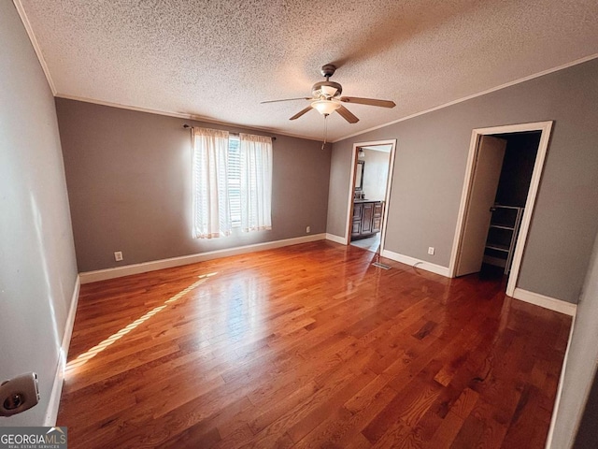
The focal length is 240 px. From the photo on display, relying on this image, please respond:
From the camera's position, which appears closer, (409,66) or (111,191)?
(409,66)

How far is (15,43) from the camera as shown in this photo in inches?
50.4

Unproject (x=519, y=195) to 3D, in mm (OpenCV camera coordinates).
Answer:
(3585, -464, 3900)

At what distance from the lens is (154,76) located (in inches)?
88.0

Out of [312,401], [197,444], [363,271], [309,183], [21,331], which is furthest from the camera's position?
[309,183]

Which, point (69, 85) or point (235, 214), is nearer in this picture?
point (69, 85)

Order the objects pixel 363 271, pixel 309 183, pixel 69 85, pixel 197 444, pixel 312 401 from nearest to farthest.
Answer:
pixel 197 444 → pixel 312 401 → pixel 69 85 → pixel 363 271 → pixel 309 183

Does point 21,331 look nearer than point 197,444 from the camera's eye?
Yes

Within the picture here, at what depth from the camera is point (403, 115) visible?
3.72 m

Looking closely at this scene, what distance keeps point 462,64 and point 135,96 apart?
342 centimetres

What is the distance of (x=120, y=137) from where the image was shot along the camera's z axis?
2852 mm

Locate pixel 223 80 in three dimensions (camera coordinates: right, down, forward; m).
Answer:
(-0.75, -1.43, 2.38)

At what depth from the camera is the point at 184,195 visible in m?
3.42

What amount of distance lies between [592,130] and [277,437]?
3.81 m

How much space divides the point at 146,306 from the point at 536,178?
14.5 feet

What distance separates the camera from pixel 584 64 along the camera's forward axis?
2.37 metres

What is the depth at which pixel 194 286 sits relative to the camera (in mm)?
2893

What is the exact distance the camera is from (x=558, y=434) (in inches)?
37.9

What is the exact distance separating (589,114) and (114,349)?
4783mm

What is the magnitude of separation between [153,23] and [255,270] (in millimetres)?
2781

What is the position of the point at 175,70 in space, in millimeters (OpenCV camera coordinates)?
(-1112, -1381, 2150)

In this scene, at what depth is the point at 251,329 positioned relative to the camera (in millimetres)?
2131

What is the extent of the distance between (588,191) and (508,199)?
171 centimetres
